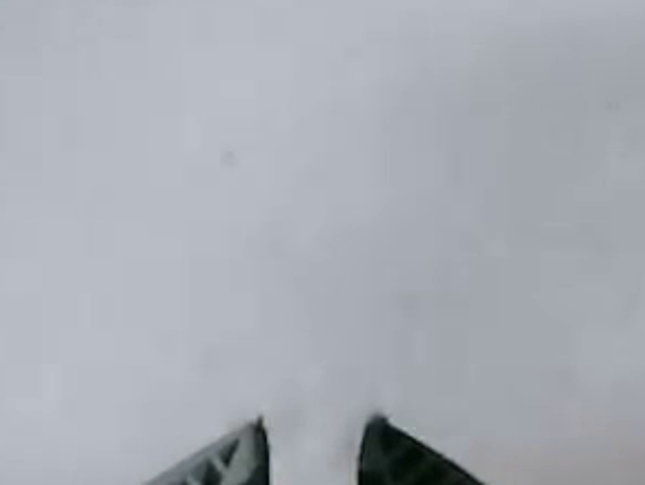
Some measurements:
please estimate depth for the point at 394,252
27.7 centimeters.
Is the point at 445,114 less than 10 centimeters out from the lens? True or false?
False.
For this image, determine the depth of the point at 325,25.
33.6 centimeters.
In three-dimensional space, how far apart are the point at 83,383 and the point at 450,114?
13.2 centimeters.
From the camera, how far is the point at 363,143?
30.3 centimeters.
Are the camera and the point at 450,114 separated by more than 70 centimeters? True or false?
False.
